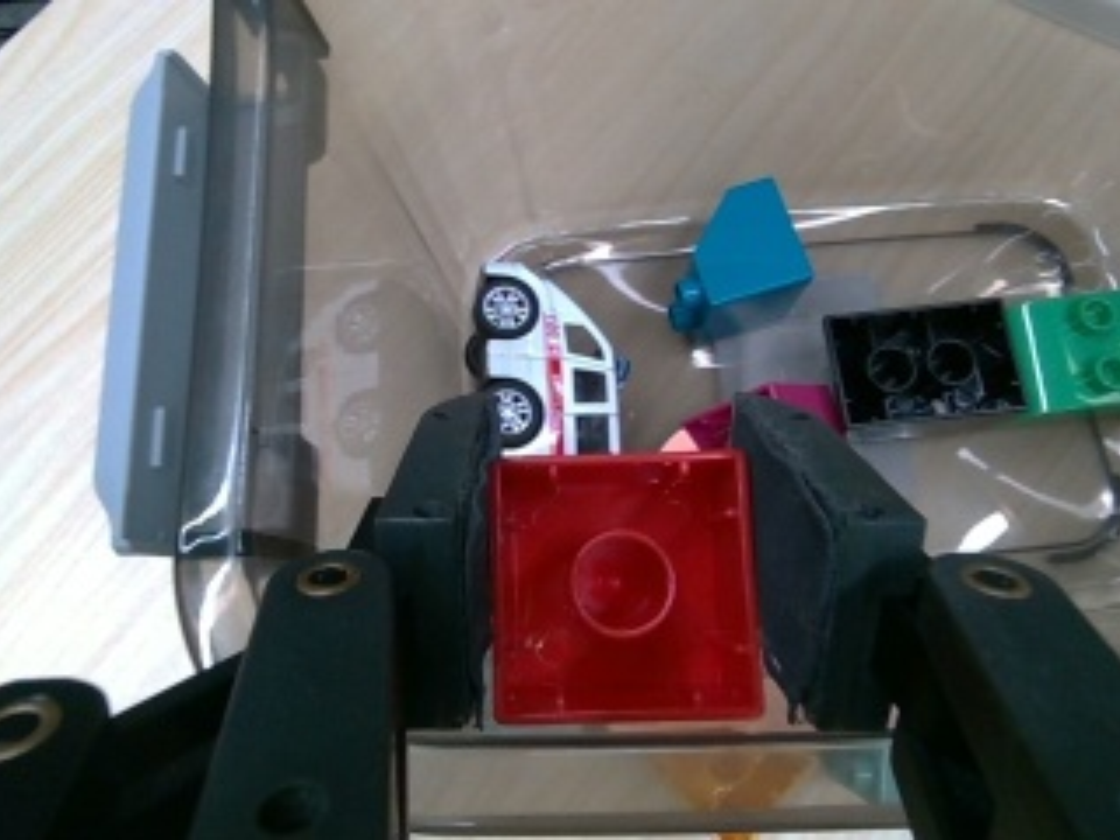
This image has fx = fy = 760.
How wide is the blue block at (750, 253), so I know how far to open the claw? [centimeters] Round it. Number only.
3
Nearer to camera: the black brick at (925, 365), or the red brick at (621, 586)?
red brick
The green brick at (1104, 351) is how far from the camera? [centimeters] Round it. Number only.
20
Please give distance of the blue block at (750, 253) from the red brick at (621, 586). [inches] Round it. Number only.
5
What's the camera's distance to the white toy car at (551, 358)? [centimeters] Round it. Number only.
19
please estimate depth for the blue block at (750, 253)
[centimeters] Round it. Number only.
20
